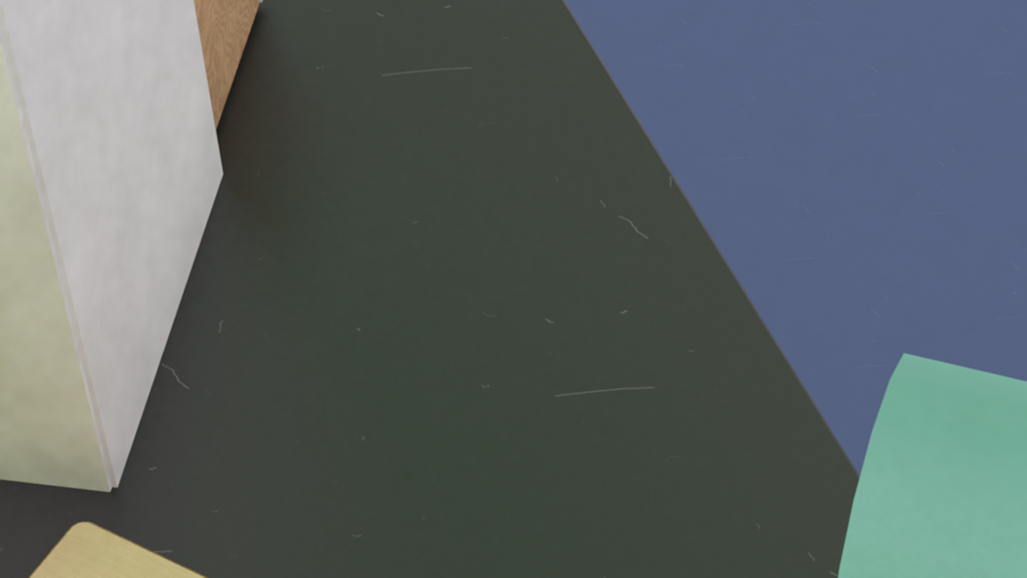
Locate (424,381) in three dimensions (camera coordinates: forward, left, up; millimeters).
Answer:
(1593, 50, -52)

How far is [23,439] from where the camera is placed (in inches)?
60.13

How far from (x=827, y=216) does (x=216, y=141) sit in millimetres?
1355

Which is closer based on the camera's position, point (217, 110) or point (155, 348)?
point (155, 348)

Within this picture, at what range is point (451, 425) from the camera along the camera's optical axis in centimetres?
157.1

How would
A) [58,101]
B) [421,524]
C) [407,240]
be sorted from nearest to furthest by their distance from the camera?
[58,101]
[421,524]
[407,240]

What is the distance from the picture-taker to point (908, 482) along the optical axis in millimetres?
945

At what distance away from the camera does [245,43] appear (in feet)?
5.82

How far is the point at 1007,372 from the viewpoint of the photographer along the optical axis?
2794mm

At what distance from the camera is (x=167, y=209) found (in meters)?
1.59

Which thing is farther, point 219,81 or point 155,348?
point 219,81

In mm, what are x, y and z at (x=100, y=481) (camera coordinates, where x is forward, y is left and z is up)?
(1544, 225, -105)

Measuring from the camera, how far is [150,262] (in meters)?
1.57

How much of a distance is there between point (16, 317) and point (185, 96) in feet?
0.69

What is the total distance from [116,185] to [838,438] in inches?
54.14

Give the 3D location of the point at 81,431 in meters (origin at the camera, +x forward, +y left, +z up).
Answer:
(1.513, 0.230, -0.076)

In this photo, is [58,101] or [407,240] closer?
[58,101]

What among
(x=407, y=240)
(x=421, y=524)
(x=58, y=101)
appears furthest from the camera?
(x=407, y=240)

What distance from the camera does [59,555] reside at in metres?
1.51

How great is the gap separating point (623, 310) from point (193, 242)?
0.839 ft

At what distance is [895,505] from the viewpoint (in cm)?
94.3

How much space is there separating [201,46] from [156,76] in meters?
0.13

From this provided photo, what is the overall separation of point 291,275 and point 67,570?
0.24m
